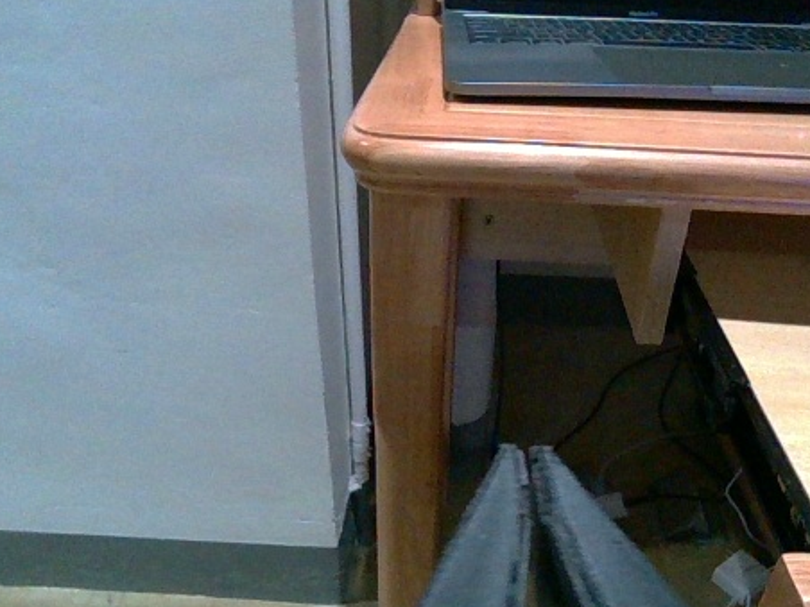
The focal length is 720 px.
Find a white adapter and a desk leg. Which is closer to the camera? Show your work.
White adapter: at (735, 579), depth ≈ 101.9 cm
Desk leg: at (413, 226), depth ≈ 32.4 cm
Depths: 32.4 < 101.9
Closer to the camera: desk leg
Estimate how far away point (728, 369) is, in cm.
29.9
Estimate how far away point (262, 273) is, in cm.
68.7
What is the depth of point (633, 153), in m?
0.296
